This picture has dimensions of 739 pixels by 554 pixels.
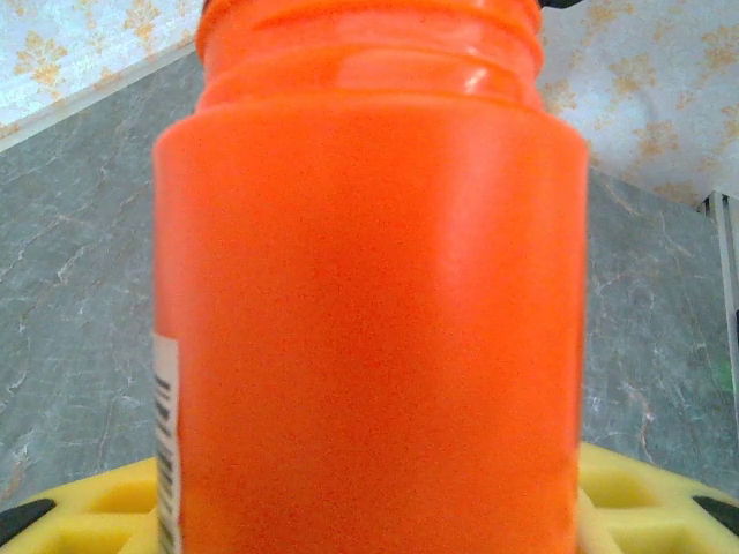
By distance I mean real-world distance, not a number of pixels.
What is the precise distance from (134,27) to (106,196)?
0.891 ft

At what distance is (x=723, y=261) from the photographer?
0.518 meters

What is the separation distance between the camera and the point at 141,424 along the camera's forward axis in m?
0.300

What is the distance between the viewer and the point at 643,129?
596 mm

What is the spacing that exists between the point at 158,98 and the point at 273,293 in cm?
56.7

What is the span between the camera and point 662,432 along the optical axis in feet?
1.197

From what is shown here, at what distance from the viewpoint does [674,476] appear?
6.5 cm

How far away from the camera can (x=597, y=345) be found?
0.409 m

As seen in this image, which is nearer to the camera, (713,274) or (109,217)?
(109,217)

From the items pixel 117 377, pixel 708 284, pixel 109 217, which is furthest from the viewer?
pixel 708 284

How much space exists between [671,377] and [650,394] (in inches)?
1.30

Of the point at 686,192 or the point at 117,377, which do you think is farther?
the point at 686,192

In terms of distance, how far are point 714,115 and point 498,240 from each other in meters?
0.681

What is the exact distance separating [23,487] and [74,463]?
0.027m

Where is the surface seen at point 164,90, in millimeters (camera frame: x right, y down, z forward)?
(-236, -222, 534)

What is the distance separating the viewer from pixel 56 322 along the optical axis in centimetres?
33.2

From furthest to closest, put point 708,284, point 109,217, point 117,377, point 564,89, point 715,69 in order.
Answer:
point 564,89 → point 715,69 → point 708,284 → point 109,217 → point 117,377

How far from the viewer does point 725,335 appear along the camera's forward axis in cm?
44.6

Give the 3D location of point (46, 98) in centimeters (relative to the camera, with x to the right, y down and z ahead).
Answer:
(-34.4, -19.5, 48.8)

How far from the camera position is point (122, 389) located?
31.1cm

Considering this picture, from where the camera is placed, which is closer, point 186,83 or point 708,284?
point 708,284

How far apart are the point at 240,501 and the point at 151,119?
21.14 inches

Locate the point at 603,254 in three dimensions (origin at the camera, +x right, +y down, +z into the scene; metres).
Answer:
(0.259, -0.026, 0.489)
